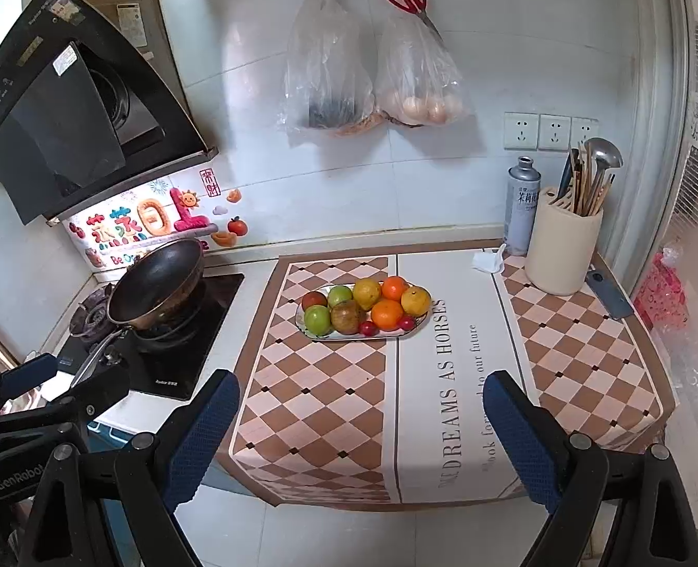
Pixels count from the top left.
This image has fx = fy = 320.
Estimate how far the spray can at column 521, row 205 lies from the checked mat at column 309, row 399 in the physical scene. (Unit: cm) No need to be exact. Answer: 60
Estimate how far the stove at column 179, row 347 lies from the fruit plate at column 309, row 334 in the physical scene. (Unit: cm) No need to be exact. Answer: 34
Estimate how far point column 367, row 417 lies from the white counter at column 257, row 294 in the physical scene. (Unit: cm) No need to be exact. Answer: 44
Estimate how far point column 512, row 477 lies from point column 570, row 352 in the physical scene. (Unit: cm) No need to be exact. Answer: 26
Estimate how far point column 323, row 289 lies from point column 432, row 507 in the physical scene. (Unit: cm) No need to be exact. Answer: 59
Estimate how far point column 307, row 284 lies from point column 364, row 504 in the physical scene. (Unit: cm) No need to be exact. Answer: 55
